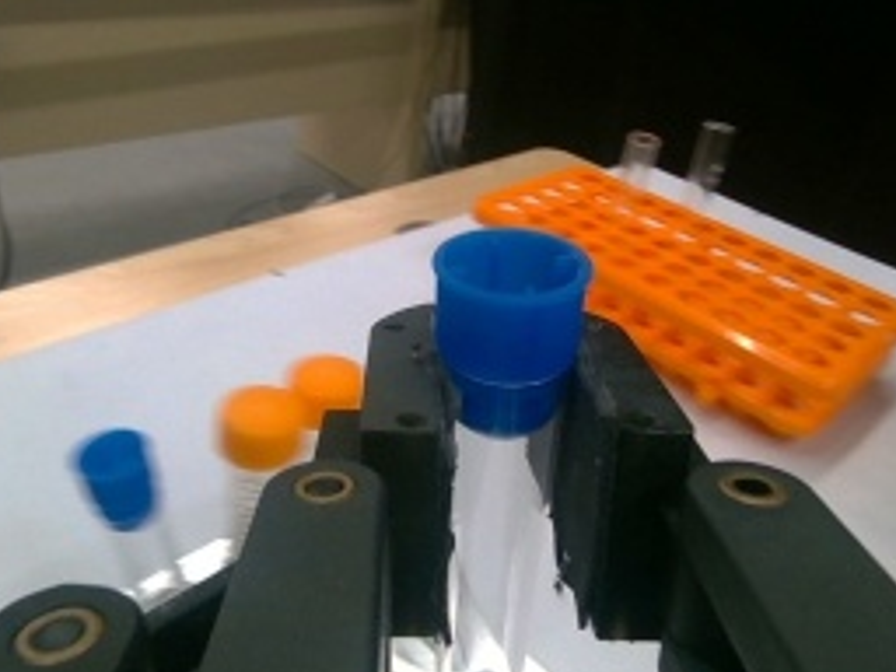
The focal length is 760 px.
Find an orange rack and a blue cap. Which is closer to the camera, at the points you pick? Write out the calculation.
Orange rack: pixel (754, 327), depth ≈ 39.3 cm
Blue cap: pixel (512, 274), depth ≈ 11.3 cm
Compare the depths: 11.3 < 39.3
Closer to the camera: blue cap
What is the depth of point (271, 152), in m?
2.419
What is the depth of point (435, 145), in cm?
206.0
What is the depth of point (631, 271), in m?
0.431
